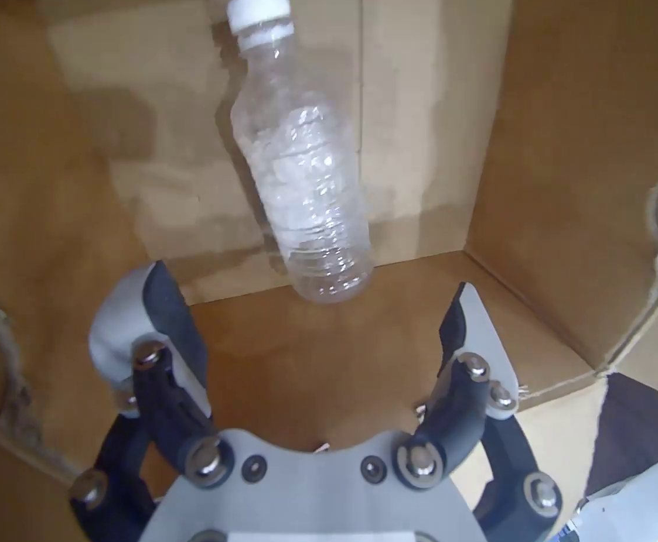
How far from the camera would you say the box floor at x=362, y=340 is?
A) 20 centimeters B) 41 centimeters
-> A) 20 centimeters
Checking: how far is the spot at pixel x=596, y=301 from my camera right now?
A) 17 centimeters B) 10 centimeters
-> A) 17 centimeters
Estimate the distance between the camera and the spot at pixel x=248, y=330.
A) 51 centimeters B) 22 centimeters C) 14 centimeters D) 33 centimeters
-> B) 22 centimeters
